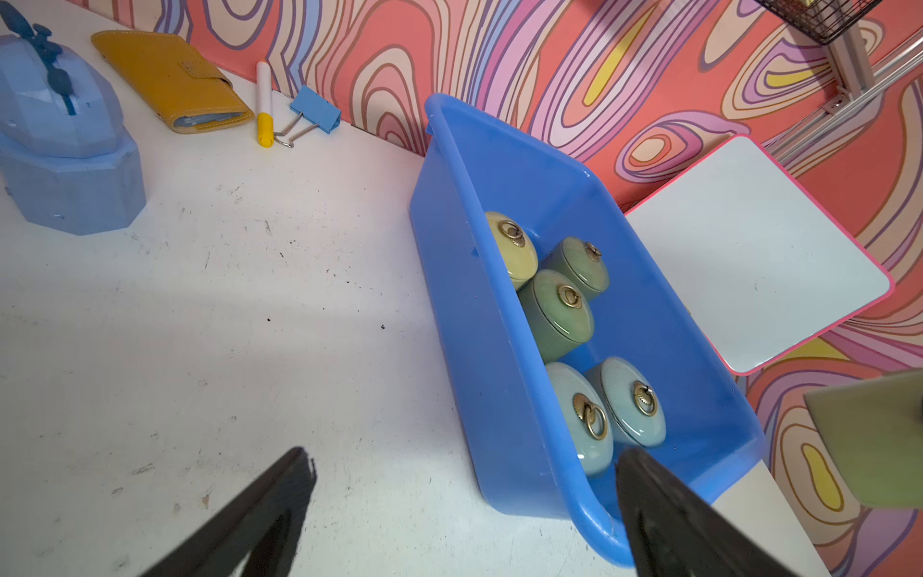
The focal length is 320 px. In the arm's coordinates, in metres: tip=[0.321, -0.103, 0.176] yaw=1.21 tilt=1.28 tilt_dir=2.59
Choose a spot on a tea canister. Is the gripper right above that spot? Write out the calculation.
Tea canister: pixel (581, 405)
Where the gripper would land: (323, 540)
Error right in the picture ≈ 0.142 m
Error up in the picture ≈ 0.073 m
Picture right, in the arm's axes = (cos(yaw), sin(yaw)) = (cos(1.21), sin(1.21)) = (0.353, 0.936)
Picture up, in the arm's axes = (-sin(yaw), cos(yaw)) = (-0.936, 0.353)
Move = error right × picture right + error up × picture up = 0.142 × (0.353, 0.936) + 0.073 × (-0.936, 0.353) = (-0.018, 0.159) m
New position = tip + move = (0.321, -0.103) + (-0.018, 0.159) = (0.303, 0.056) m
Length of the move = √((-0.018)² + 0.159²) = 0.160 m
Lined up (within 0.02 m)? 0.160 ≥ 0.02, so no
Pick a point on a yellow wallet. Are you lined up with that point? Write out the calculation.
Yellow wallet: pixel (180, 85)
Where the gripper would land: (323, 540)
Error right in the picture ≈ -0.226 m
Error up in the picture ≈ 0.304 m
Picture right, in the arm's axes = (cos(yaw), sin(yaw)) = (cos(1.21), sin(1.21)) = (0.353, 0.936)
Picture up, in the arm's axes = (-sin(yaw), cos(yaw)) = (-0.936, 0.353)
Move = error right × picture right + error up × picture up = -0.226 × (0.353, 0.936) + 0.304 × (-0.936, 0.353) = (-0.364, -0.104) m
New position = tip + move = (0.321, -0.103) + (-0.364, -0.104) = (-0.043, -0.207) m
Length of the move = √((-0.364)² + (-0.104)²) = 0.379 m
Lined up (within 0.02 m)? 0.379 ≥ 0.02, so no
